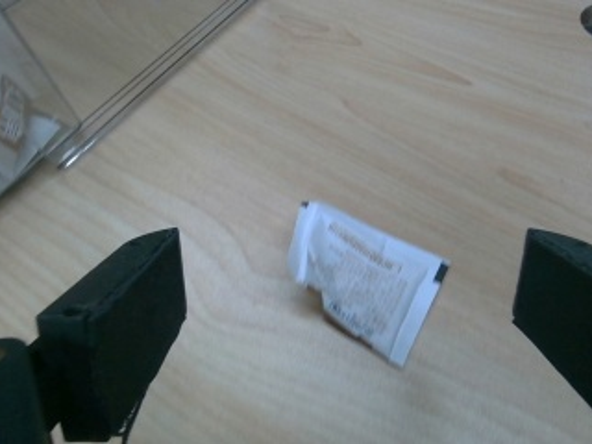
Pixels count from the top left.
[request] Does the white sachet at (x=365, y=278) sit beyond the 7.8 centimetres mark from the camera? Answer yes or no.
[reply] Yes.
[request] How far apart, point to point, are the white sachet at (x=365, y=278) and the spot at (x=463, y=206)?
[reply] Roughly 7.1 centimetres.
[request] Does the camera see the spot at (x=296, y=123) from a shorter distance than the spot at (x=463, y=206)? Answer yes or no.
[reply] No.
